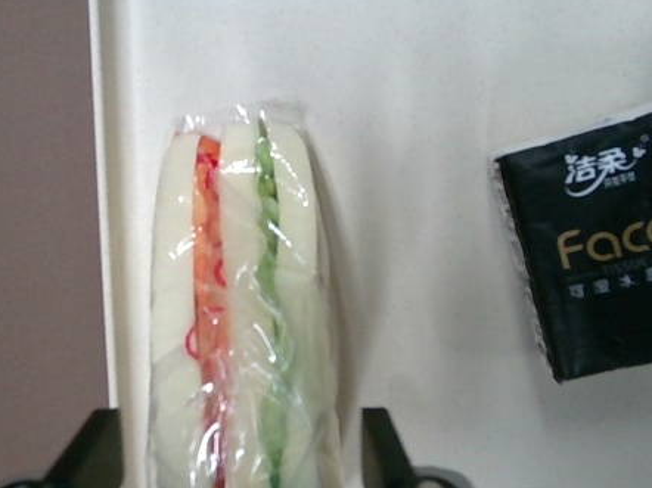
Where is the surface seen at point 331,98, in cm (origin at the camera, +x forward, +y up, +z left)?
(19.0, 4.9, -0.1)

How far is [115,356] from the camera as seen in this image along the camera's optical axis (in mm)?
213

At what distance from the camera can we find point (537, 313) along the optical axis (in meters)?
0.173

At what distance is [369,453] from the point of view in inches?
4.87

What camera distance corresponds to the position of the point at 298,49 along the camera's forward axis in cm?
18.8

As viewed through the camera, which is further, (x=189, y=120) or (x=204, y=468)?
(x=189, y=120)

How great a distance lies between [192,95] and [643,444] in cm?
19.6

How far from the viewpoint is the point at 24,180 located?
0.209 m

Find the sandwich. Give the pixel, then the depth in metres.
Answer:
(242, 364), 0.156 metres

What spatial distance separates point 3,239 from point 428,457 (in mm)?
182

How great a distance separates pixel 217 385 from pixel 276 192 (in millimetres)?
62

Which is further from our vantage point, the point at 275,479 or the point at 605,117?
the point at 605,117

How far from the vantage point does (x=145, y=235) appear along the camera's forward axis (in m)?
0.205

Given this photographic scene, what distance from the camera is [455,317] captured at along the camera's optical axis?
7.89 inches

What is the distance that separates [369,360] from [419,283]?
0.033m

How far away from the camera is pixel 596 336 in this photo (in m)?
0.168

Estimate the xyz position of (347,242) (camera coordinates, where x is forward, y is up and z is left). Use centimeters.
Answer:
(19.9, 0.1, -0.7)

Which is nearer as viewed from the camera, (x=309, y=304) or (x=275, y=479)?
(x=275, y=479)
